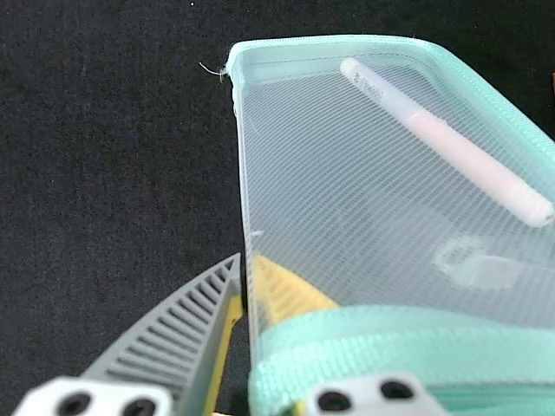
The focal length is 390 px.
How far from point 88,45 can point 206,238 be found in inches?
5.85

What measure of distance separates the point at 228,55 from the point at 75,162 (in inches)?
4.92

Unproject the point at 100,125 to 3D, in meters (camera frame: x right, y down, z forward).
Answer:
(-0.118, -0.054, 0.261)

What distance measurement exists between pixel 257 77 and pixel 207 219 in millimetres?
98

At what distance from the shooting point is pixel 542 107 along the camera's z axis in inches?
10.06

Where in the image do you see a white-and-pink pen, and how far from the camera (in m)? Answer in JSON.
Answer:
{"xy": [451, 143], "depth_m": 0.190}

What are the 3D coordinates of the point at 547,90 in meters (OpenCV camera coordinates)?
(0.176, -0.075, 0.254)

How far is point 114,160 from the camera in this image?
0.263 m

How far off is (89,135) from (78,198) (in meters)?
0.043

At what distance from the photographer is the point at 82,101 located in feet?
0.855

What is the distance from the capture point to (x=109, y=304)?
0.272 meters

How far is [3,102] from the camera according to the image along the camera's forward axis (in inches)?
10.31

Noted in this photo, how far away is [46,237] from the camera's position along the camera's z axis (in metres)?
0.269

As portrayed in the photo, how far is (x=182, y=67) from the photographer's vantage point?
0.257 meters

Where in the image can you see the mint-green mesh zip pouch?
(364, 198)

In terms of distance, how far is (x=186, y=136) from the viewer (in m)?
0.261
